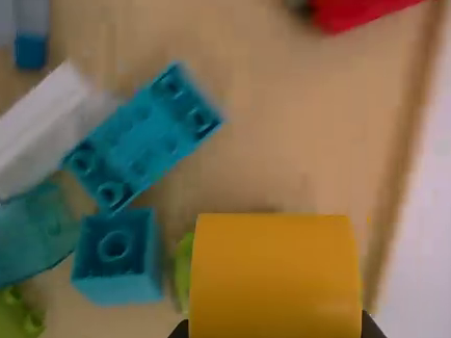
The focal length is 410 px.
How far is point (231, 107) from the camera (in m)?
0.186
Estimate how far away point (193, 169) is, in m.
0.190
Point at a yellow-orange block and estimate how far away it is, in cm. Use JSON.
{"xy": [276, 280], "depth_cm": 7.7}
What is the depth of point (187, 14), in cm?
17.8
